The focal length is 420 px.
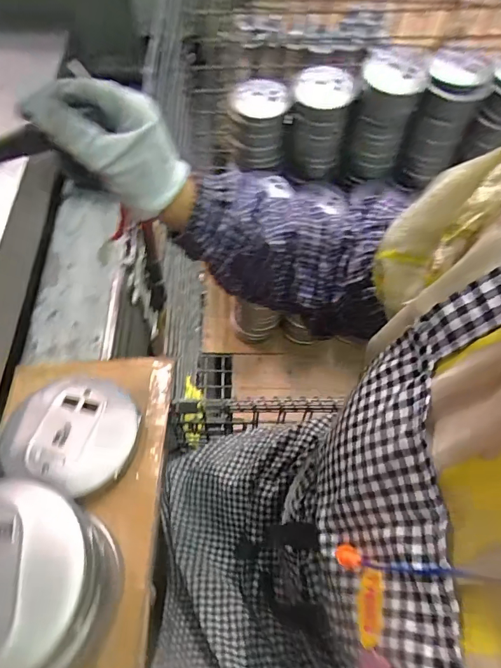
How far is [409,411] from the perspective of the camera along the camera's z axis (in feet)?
0.807

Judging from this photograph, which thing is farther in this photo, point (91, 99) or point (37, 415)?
point (37, 415)

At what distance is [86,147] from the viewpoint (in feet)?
0.988

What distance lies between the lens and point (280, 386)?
3.786 ft

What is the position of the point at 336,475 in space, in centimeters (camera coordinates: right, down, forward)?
(6.3, 10.6, 29.8)

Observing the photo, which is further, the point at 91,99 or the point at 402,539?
the point at 91,99

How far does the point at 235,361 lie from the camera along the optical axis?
1.186 m

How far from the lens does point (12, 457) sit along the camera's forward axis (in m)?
0.380

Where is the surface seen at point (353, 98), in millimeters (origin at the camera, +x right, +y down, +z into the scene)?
(221, -501, 1012)

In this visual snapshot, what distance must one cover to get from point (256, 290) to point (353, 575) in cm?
27.6

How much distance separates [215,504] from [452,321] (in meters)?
0.481

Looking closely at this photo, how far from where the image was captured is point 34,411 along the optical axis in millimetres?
411

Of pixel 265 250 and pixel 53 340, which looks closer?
pixel 265 250

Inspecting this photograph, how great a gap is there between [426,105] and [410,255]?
35.13 inches

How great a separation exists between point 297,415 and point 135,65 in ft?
2.379

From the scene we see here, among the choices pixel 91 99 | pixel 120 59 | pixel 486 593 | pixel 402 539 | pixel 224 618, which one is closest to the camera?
pixel 486 593

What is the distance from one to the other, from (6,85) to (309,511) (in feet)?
2.380

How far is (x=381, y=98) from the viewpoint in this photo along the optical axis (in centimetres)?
100.7

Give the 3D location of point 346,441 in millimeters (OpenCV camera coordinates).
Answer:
(69, 79, 293)

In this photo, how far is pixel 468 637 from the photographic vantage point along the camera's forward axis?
0.182 m

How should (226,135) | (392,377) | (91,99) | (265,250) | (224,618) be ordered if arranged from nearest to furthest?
(392,377), (91,99), (265,250), (224,618), (226,135)

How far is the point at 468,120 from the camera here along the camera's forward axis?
106.2 centimetres

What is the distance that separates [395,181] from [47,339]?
964mm
